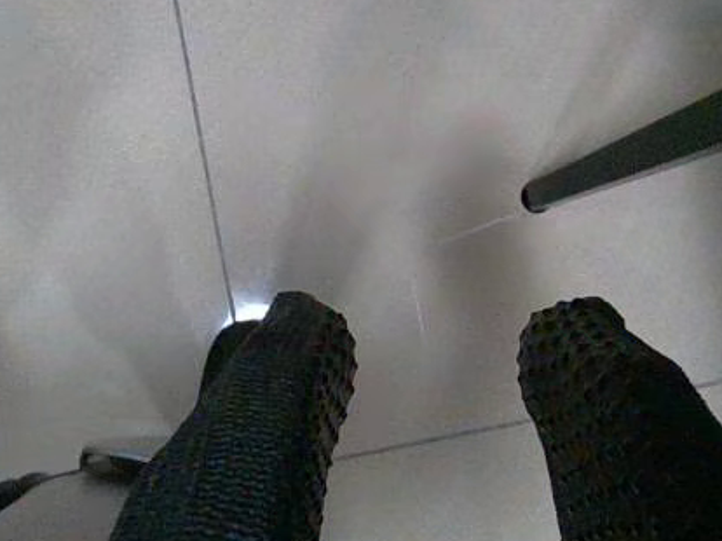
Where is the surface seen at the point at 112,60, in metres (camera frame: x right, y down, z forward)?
(-0.210, -0.178, 0.609)

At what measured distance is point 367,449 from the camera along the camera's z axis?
0.623 m

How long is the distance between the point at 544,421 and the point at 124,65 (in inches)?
23.39

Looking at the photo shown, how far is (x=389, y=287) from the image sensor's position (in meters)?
0.620

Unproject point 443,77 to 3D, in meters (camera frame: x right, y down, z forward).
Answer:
(0.071, -0.163, 0.596)

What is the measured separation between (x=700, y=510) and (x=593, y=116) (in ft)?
1.972

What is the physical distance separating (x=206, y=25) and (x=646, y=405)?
0.594 m

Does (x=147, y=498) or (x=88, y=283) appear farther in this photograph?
(x=88, y=283)

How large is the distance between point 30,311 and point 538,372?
1.989ft

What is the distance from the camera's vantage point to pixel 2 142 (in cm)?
62.0

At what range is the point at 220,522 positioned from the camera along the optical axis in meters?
0.058

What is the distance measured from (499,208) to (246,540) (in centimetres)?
58.2

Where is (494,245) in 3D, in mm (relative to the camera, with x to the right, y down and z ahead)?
(118, -22, 621)

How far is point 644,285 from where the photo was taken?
0.629 meters

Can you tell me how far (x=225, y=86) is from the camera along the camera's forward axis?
602 mm

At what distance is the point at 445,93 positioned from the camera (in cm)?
60.1

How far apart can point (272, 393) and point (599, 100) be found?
604 mm

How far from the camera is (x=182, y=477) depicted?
62 millimetres

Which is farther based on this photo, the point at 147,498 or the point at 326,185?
the point at 326,185

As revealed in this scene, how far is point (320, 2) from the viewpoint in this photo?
1.956 feet

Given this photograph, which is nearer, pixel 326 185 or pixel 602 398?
pixel 602 398
